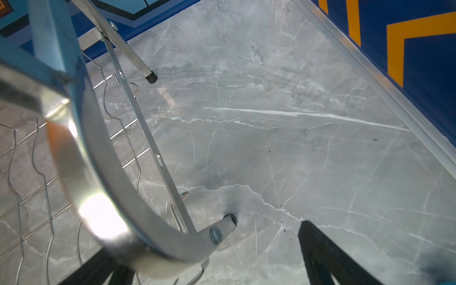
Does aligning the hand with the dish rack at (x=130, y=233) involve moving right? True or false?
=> False.
